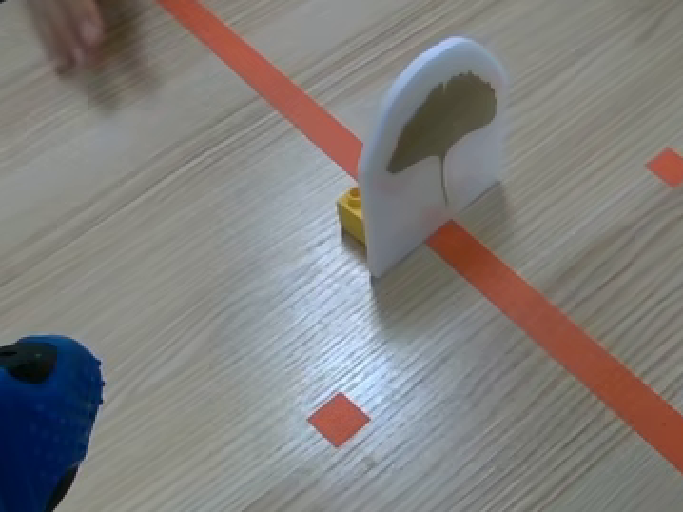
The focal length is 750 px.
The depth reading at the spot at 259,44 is 46.1 centimeters.
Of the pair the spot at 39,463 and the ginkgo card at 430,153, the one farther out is the ginkgo card at 430,153.
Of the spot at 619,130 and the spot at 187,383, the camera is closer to the spot at 187,383.
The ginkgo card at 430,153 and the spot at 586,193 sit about 9.7 centimeters from each other.
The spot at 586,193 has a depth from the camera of 37.7 centimeters.
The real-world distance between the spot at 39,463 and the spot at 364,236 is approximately 28.2 centimeters.
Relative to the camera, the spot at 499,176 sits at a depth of 38.8 centimeters.
